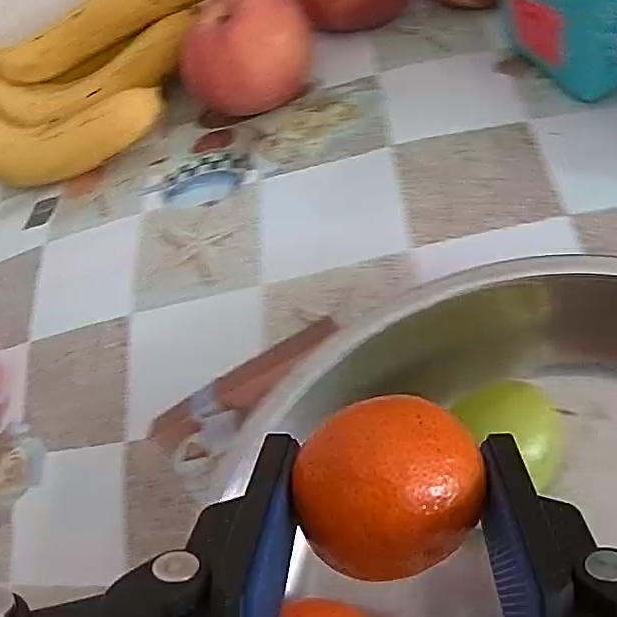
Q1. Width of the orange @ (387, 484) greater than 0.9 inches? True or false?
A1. true

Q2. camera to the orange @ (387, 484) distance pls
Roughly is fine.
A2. 10 centimeters

